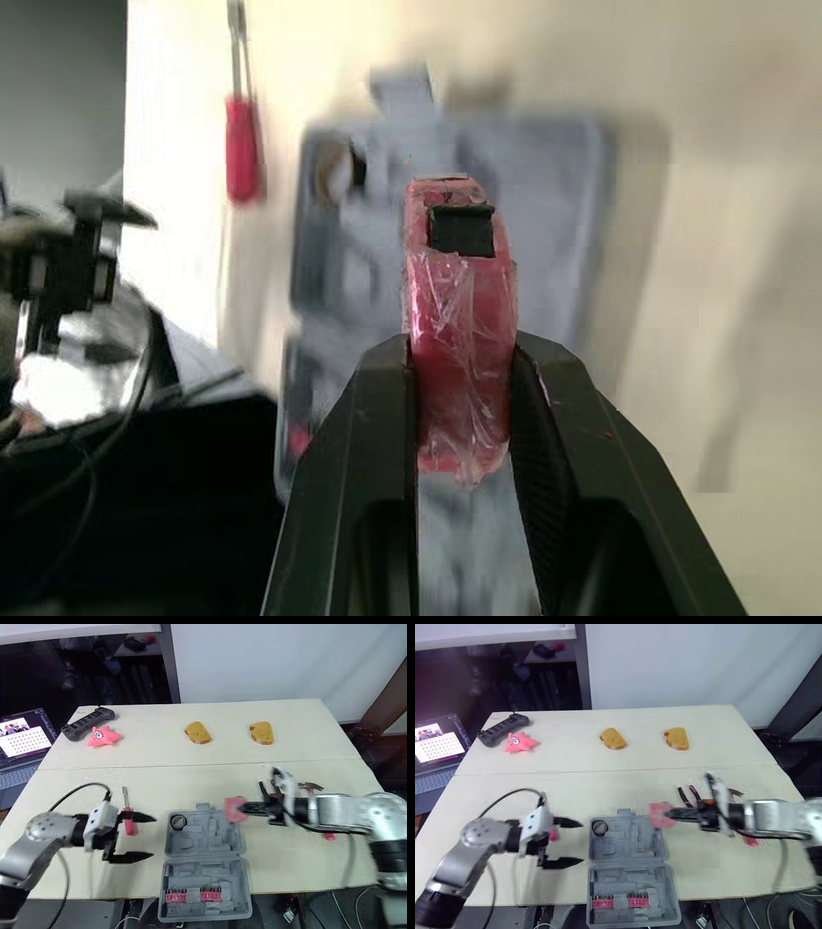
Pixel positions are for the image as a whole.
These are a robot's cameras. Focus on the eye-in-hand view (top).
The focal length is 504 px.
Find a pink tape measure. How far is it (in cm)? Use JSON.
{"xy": [461, 281], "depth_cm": 8.2}
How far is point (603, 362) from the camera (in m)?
0.188
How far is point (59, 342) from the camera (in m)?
0.312
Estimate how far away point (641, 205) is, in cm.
17.4
